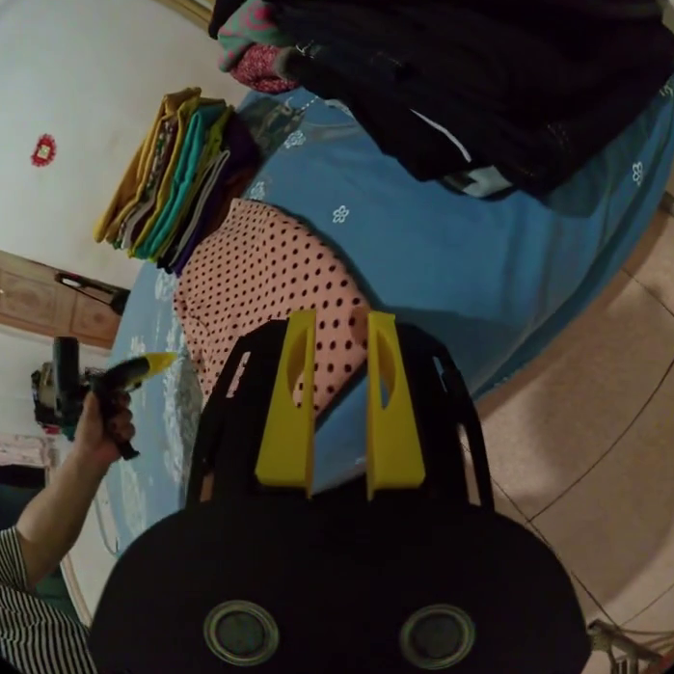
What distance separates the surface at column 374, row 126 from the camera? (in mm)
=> The depth of the surface at column 374, row 126 is 225 millimetres.
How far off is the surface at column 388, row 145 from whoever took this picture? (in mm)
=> Along the camera's viewing axis, the surface at column 388, row 145 is 223 millimetres out.
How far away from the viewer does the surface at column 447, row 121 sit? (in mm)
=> The distance from the camera to the surface at column 447, row 121 is 152 millimetres.
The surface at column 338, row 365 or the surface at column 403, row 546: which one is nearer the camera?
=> Of the surface at column 338, row 365 and the surface at column 403, row 546, nearest the camera position is the surface at column 403, row 546.
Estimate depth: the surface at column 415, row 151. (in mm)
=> From the lens, the surface at column 415, row 151 is about 202 millimetres away.
